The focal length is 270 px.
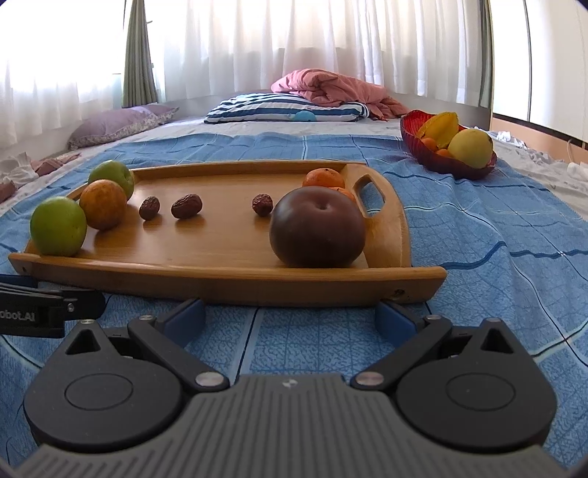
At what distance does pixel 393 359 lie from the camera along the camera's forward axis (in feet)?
0.209

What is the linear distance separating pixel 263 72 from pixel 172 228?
155.4cm

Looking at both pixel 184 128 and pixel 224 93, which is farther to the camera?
pixel 224 93

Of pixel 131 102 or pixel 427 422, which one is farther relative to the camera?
pixel 131 102

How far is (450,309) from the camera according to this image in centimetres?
14.6

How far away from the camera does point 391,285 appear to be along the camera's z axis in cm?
14.8

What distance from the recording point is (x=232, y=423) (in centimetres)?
4.2

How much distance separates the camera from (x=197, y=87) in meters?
1.509

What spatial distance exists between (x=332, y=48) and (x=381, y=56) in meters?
0.294

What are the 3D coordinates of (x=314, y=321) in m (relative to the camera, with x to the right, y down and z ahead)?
(0.013, 0.049, 0.149)

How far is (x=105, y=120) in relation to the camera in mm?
1056

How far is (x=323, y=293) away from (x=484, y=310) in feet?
0.352

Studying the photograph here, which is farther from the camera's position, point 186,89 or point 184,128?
point 186,89

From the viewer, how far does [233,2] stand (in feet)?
3.955

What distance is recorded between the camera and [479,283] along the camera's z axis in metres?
0.162

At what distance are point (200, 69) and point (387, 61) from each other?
3.828 feet

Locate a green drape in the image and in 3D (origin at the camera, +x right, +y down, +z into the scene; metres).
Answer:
(138, 55), at (-0.947, -1.110, 1.240)

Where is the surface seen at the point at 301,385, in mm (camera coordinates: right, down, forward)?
(2, 34, 55)
